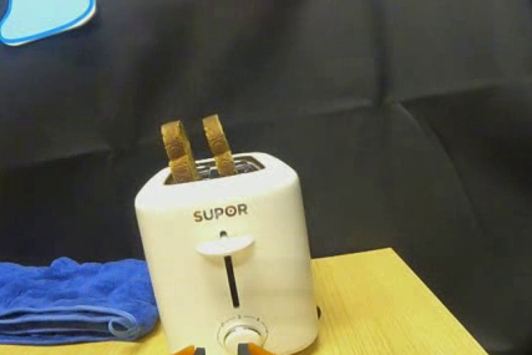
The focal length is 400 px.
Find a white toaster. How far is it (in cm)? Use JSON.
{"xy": [222, 227], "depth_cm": 25.7}
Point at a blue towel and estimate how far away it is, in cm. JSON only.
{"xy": [67, 302], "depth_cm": 37.0}
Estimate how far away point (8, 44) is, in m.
0.462
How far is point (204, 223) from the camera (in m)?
0.257
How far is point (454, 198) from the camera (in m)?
0.453
